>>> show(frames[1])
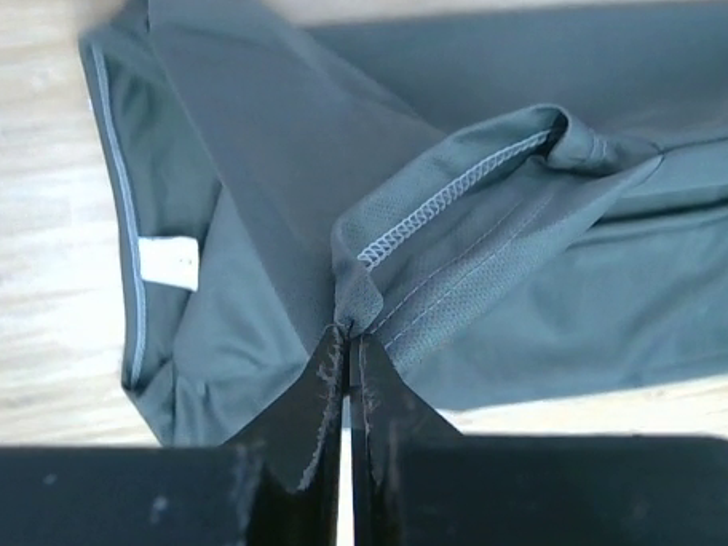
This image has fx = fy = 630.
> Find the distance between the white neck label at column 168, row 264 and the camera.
approx. 12.3 inches
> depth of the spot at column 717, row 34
approx. 12.4 inches
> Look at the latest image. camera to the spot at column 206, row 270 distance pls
approx. 12.1 inches
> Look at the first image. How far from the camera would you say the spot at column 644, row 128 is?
approx. 12.2 inches
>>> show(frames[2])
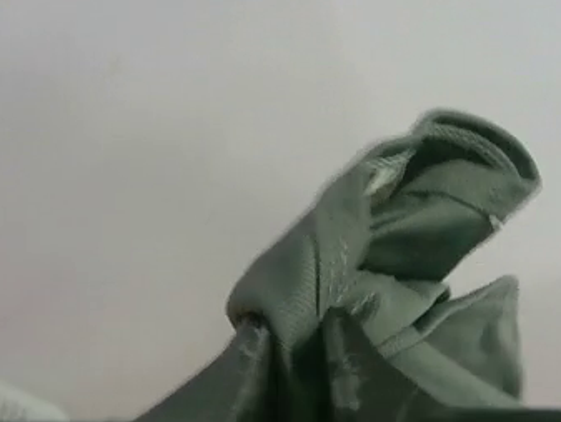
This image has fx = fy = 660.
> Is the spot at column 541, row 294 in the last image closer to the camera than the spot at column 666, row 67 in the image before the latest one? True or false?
false
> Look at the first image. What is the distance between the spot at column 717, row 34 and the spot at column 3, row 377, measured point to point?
approx. 15.9 inches
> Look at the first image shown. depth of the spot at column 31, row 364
approx. 12.6 inches
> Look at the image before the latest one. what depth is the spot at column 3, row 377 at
approx. 12.6 inches
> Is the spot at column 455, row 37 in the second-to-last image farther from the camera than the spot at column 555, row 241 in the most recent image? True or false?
false
